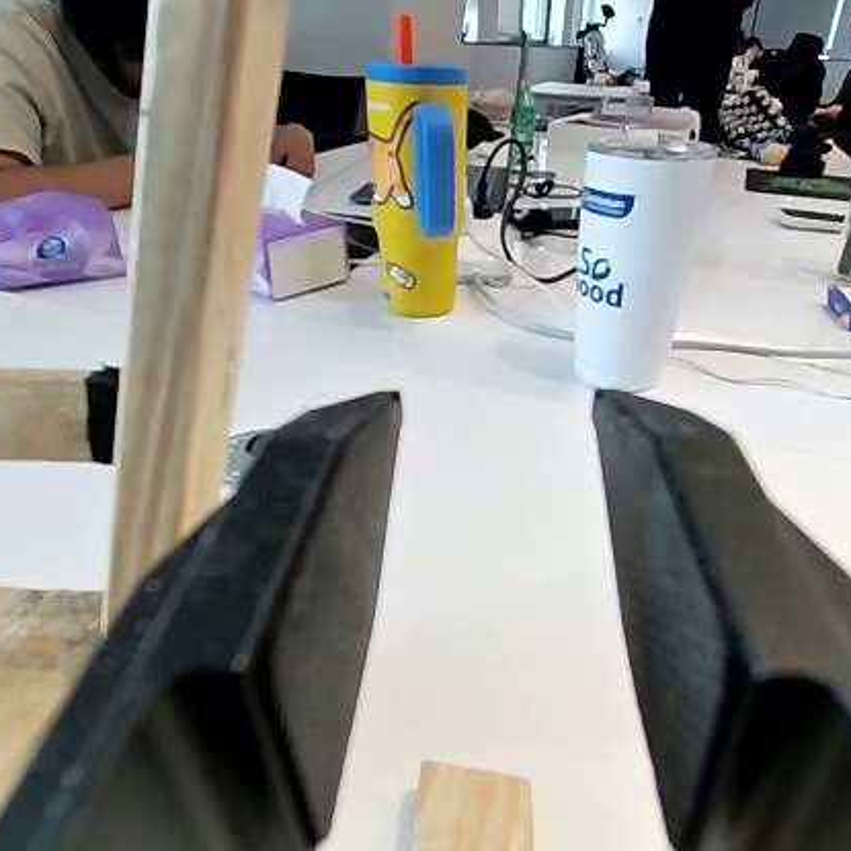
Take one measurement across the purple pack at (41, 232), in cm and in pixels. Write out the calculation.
Real span ≈ 9.2 cm
Endpoints: (36, 193), (48, 286)
Apparent span = √((48 - 36)² + (286 - 193)²) = 94 px
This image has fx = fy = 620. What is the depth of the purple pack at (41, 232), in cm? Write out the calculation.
Distance from the camera = focal length · real span / apparent span = 620 · 9.2 / 94 = 60.7 cm
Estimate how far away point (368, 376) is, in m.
0.46
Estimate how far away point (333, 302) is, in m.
0.59
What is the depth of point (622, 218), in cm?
39.9
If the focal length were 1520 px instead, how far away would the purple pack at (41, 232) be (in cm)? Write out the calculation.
Distance from the camera = focal length · real span / apparent span = 1520 · 9.2 / 94 = 148.8 cm
